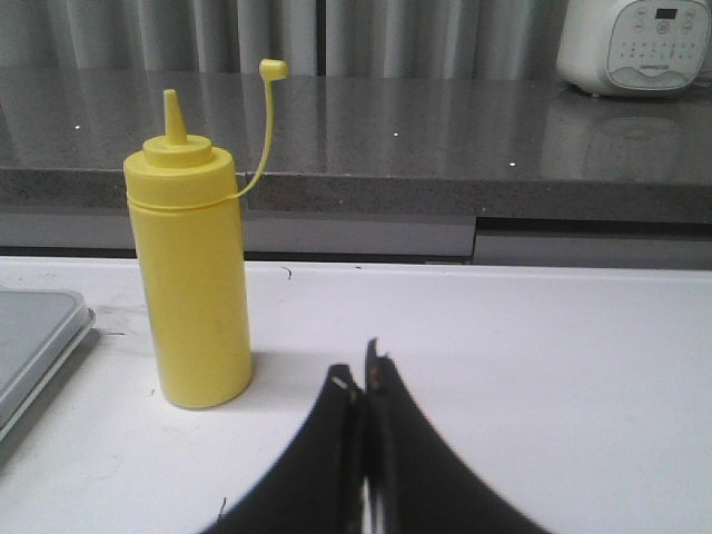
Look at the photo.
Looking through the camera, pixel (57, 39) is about 111 centimeters away.
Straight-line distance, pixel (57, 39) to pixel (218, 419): 106 centimeters.
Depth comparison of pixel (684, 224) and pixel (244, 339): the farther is pixel (684, 224).
